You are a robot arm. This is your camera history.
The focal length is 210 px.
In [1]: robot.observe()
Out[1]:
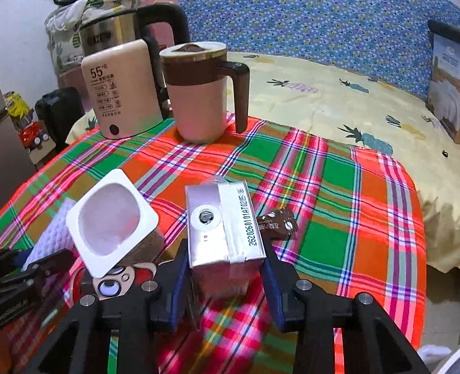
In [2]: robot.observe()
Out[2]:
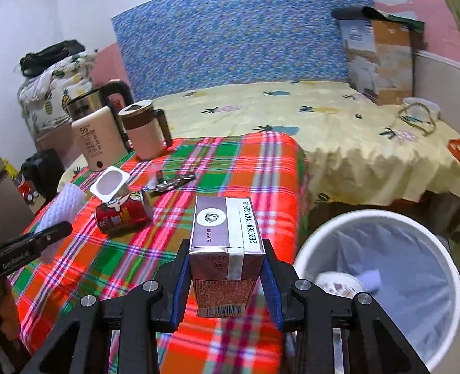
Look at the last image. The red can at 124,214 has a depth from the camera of 11.0in.
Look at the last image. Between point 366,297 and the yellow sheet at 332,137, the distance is 25.0in.
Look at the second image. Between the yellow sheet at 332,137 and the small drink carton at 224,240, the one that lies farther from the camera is the yellow sheet.
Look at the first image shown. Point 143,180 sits 9.7in from the camera.
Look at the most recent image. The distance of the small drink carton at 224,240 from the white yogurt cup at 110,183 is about 11.5in.
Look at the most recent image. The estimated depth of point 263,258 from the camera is 3.8in.
